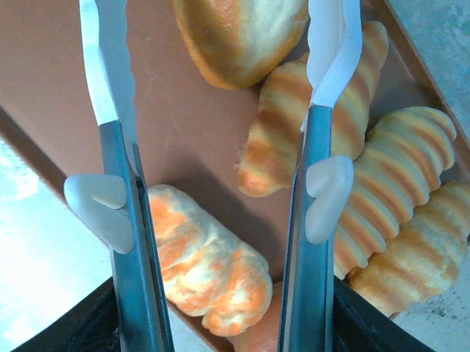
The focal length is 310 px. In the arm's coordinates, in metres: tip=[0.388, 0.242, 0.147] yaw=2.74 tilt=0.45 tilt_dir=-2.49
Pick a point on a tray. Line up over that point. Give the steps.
Tray: pixel (24, 77)
Where the gripper would land: (187, 218)
Offset right in the image ≈ -0.098 m
Offset up in the image ≈ 0.088 m
Image right, in the arm's axes = (cos(yaw), sin(yaw)) = (cos(2.74), sin(2.74)) = (-0.920, 0.391)
Image up, in the arm's axes = (-sin(yaw), cos(yaw)) = (-0.391, -0.920)
Move = offset right × image right + offset up × image up = -0.098 × (-0.920, 0.391) + 0.088 × (-0.391, -0.920) = (0.056, -0.119) m
Goal = tip + move = (0.388, 0.242) + (0.056, -0.119) = (0.444, 0.123) m
Length of the move = √(0.056² + (-0.119)²) = 0.132 m
Lined up before the move (within 0.02 m)? 0.132 ≥ 0.02, so no
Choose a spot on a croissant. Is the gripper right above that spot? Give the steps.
Croissant: pixel (216, 278)
Where the gripper would land: (187, 218)
Offset right in the image ≈ 0.016 m
Offset up in the image ≈ -0.038 m
Image right, in the arm's axes = (cos(yaw), sin(yaw)) = (cos(2.74), sin(2.74)) = (-0.920, 0.391)
Image up, in the arm's axes = (-sin(yaw), cos(yaw)) = (-0.391, -0.920)
Move = offset right × image right + offset up × image up = 0.016 × (-0.920, 0.391) + (-0.038) × (-0.391, -0.920) = (0.000, 0.041) m
Goal = tip + move = (0.388, 0.242) + (0.000, 0.041) = (0.388, 0.283) m
Length of the move = √(0.000² + 0.041²) = 0.041 m
Lined up (within 0.02 m)? 0.041 ≥ 0.02, so no
